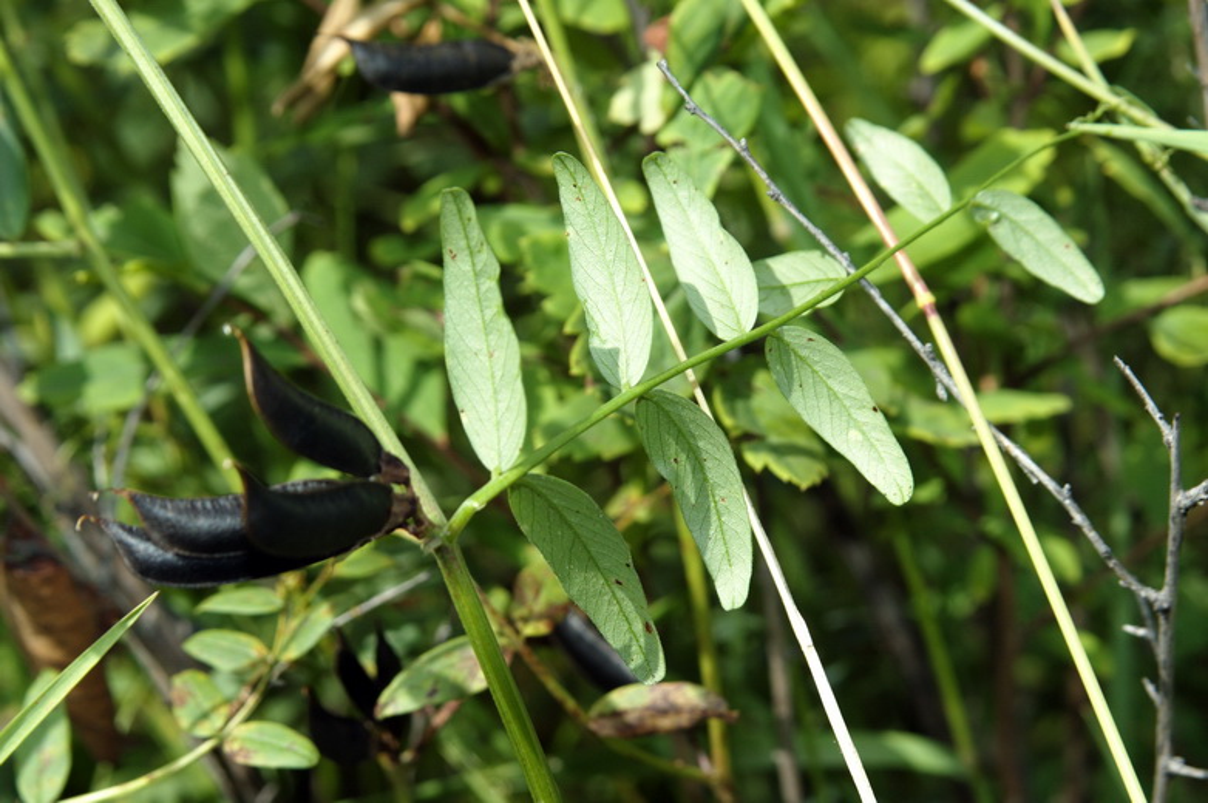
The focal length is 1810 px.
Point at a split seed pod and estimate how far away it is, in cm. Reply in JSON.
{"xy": [433, 65], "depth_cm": 25.7}
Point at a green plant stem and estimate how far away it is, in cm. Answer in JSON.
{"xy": [711, 354], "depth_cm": 19.7}
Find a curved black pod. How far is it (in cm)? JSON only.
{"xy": [203, 519], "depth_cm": 19.0}
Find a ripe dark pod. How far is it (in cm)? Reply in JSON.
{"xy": [190, 564], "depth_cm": 19.4}
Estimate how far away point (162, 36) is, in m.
0.297
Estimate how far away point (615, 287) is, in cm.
20.5
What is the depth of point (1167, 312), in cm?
30.9
